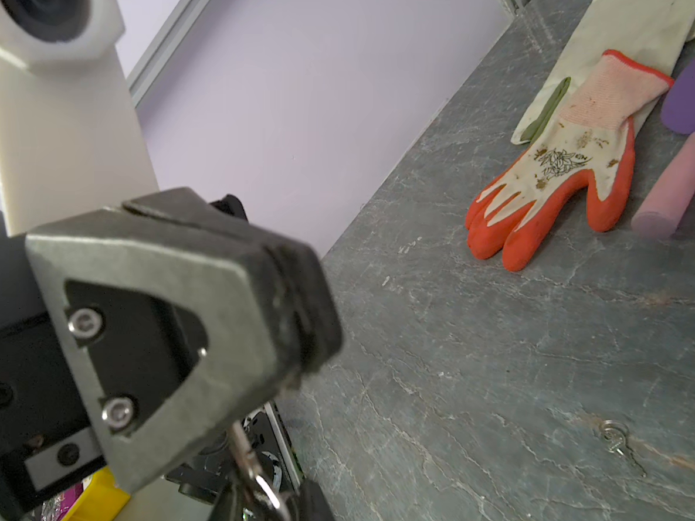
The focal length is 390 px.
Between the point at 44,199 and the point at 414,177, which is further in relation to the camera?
the point at 414,177

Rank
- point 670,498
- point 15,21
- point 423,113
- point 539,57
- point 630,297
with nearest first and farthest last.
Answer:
point 15,21 < point 670,498 < point 630,297 < point 539,57 < point 423,113

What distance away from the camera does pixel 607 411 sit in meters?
0.328

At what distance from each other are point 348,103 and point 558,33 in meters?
0.290

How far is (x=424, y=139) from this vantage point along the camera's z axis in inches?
26.94

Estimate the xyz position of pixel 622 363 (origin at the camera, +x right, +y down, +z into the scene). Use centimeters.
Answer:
(20.0, 7.3, 34.0)

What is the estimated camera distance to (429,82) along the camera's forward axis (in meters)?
0.741

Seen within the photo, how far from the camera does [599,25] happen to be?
554 millimetres

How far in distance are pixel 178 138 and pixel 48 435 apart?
56.9 cm

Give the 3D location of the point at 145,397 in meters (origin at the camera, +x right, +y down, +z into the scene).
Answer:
(-0.049, 0.031, 0.086)

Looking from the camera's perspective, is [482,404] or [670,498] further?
[482,404]

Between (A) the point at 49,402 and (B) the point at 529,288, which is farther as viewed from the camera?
(B) the point at 529,288

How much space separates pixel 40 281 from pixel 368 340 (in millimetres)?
455

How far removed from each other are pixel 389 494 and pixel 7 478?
363 mm

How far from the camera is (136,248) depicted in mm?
62

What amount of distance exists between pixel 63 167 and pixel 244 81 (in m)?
0.563

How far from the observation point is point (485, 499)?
1.112 ft

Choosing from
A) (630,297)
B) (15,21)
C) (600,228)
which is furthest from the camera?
(600,228)

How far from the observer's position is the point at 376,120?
28.11 inches

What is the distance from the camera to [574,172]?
0.438 m

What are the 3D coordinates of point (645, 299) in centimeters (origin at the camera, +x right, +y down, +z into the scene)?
(22.4, 3.0, 35.7)

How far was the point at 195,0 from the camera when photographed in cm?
52.6

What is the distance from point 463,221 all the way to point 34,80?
48.7cm
